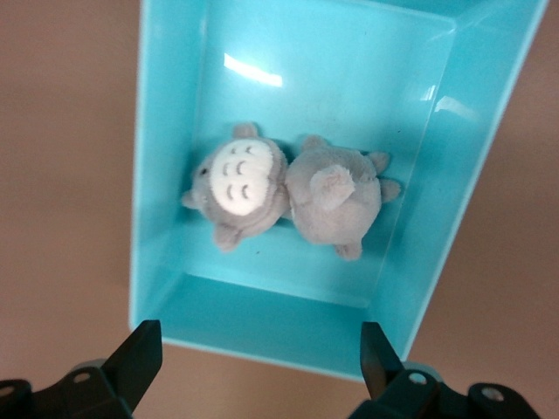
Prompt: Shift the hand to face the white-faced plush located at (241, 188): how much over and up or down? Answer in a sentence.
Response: To center the white-faced plush located at (241, 188) on the tool axis, the gripper moves 23mm to the left and 73mm up.

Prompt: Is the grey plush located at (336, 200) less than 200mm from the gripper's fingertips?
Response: Yes

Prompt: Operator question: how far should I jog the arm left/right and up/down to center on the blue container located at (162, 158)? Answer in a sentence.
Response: Along its own axes, the gripper should go toward the blue container by 91mm to the left and 97mm up.

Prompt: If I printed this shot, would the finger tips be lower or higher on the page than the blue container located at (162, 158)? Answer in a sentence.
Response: The finger tips are lower in the shot.

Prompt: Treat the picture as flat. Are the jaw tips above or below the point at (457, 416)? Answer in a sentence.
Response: In the picture, the jaw tips are above the point at (457, 416).

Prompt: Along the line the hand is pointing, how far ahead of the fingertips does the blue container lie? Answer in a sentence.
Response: The forward offset of the blue container from the gripper's fingertips along the gripper's pointing direction is 127mm.

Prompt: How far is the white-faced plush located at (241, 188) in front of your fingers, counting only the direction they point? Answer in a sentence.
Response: Moving straight along its axis, the tool tip reaches the level of the white-faced plush located at (241, 188) after 117mm.

